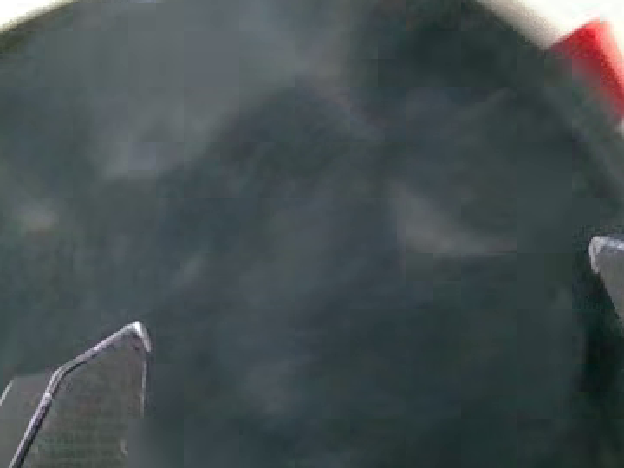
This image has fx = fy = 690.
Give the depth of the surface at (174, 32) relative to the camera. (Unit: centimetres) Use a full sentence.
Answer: From where the picture was taken, the surface at (174, 32) is about 17 centimetres away.
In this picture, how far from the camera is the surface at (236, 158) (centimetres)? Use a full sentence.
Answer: From where the picture was taken, the surface at (236, 158) is about 17 centimetres away.
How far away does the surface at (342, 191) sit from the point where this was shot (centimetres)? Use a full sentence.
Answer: In this image, the depth of the surface at (342, 191) is roughly 16 centimetres.
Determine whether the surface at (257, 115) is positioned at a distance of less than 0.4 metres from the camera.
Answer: Yes.
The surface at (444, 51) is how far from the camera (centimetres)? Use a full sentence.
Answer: The depth of the surface at (444, 51) is 17 centimetres.
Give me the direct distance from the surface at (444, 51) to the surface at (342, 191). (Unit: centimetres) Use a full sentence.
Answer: The surface at (444, 51) and the surface at (342, 191) are 4 centimetres apart.
